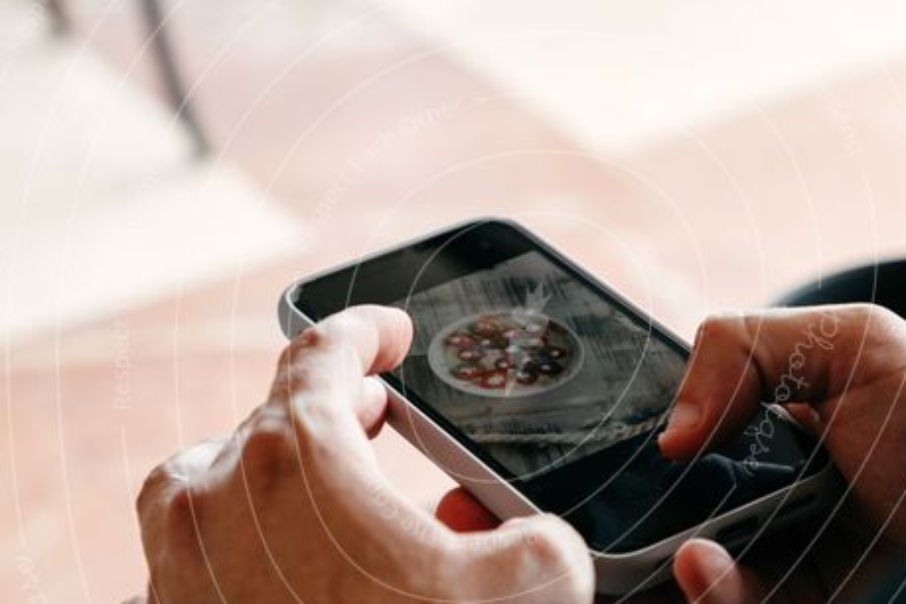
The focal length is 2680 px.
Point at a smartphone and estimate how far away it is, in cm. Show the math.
Position in the image: (563, 401)
Opposite edges: (334, 267), (780, 528)
Apparent size = √((780 − 334)² + (528 − 267)²) = 517 px
Real size ≈ 14.8 cm
Depth = focal length × real size / apparent size = 2680 × 14.8 / 517 = 76.7 cm
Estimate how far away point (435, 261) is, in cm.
80.1
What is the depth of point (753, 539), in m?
0.759
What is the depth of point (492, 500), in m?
0.751
